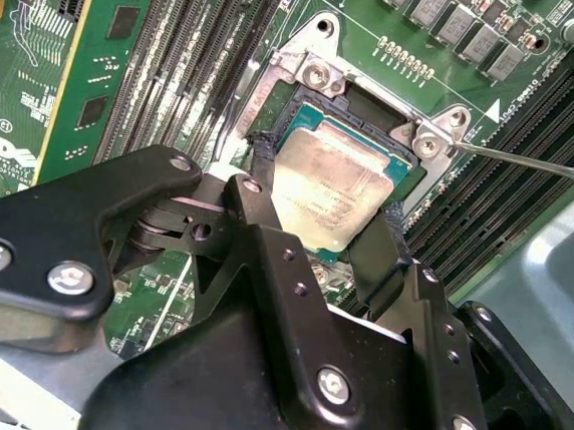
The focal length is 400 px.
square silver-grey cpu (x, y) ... (333, 179)
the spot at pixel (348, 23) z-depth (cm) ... 12.4
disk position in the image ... no disk in this image
